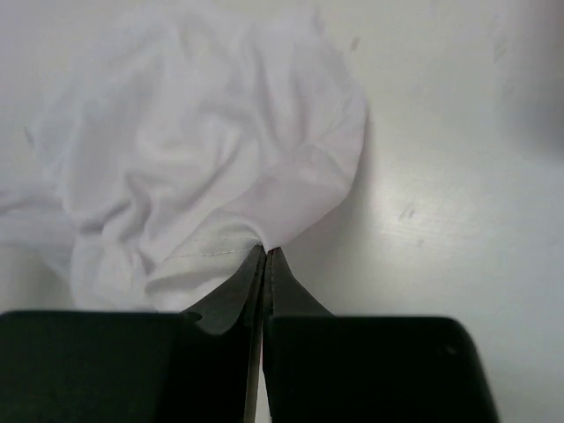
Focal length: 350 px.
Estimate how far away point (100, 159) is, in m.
0.343
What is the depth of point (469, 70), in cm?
25.4
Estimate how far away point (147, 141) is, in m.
0.334
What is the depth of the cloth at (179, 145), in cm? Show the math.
Actual size: about 34.5 cm
Endpoints: (27, 245), (331, 47)
Apparent size = sqrt((331 - 27)^2 + (245 - 47)^2) = 363 px
Distance from the camera = focal length * actual size / apparent size = 350 * 34.5 / 363 = 33.3 cm
